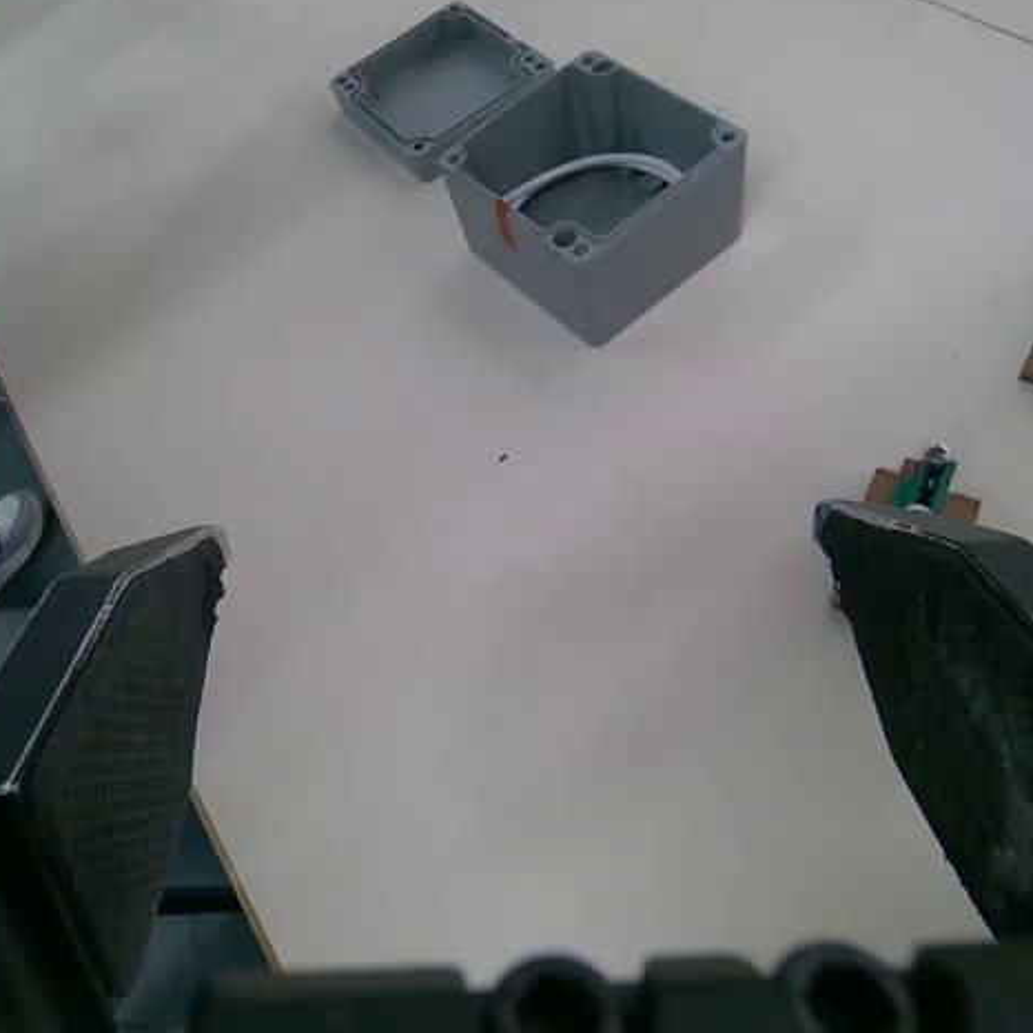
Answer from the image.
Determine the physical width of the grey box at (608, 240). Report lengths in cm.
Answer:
8.4 centimeters
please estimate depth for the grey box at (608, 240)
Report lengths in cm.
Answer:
26.5 centimeters
